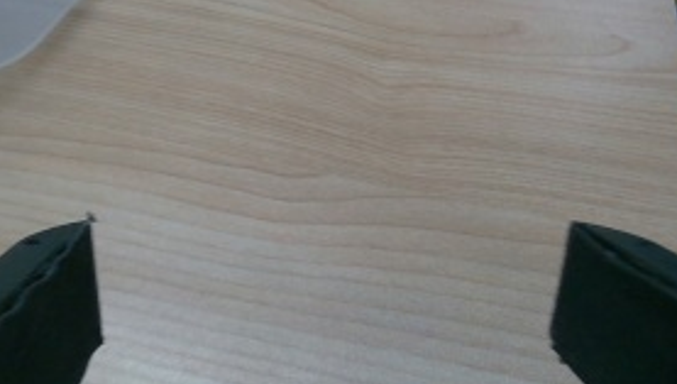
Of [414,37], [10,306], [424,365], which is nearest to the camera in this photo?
[10,306]

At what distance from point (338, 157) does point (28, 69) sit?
0.137 m

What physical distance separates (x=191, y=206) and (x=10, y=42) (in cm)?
12.2

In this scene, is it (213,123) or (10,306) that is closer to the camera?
(10,306)

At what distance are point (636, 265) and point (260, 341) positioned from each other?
0.344 ft

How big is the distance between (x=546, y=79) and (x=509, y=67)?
15mm

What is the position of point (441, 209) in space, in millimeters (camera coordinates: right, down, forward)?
(34, 6, 186)

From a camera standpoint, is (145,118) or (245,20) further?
(245,20)

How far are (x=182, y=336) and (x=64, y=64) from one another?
0.134 m

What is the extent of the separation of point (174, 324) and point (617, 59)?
202 mm

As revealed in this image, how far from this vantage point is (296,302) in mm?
163

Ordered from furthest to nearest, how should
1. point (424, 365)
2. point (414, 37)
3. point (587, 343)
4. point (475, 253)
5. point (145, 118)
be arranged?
point (414, 37), point (145, 118), point (475, 253), point (424, 365), point (587, 343)

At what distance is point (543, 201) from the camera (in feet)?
0.624

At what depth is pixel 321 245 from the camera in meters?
0.175

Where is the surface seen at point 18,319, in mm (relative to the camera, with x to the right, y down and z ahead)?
(-41, 16, 63)

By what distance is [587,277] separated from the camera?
0.090 metres

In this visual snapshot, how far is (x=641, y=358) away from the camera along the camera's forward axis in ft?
0.261

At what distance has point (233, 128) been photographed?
0.200 meters

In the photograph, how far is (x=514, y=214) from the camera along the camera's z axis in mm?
186

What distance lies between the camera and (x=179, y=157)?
0.627ft

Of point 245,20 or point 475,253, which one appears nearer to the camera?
point 475,253

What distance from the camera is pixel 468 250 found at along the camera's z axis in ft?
0.583

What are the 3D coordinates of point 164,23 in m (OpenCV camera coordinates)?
(-0.078, -0.075, 0.231)
